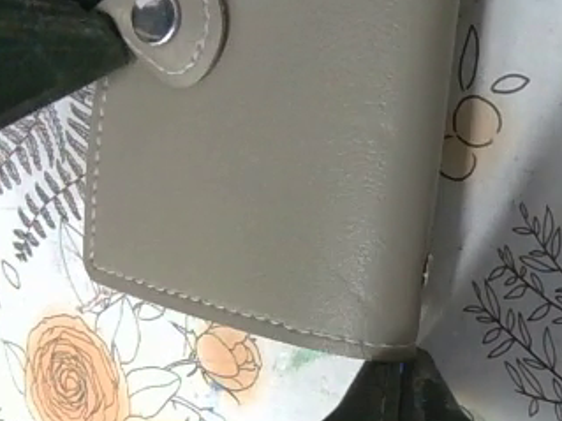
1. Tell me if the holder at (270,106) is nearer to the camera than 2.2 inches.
No.
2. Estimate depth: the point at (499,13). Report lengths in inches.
5.2 inches.
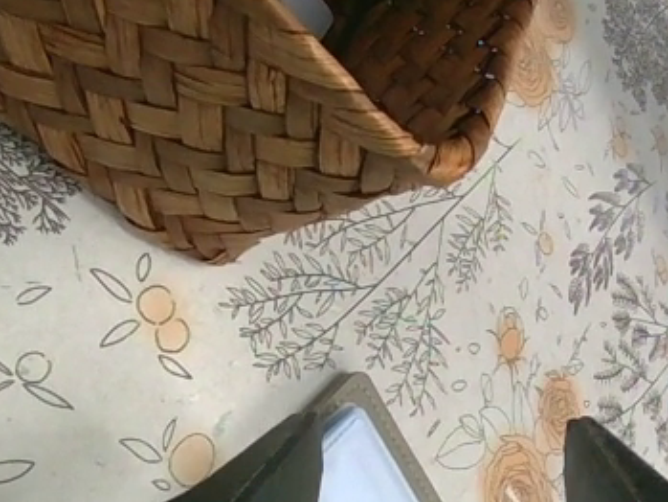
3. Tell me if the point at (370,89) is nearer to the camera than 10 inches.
Yes.
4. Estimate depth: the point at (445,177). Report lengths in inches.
5.9 inches.
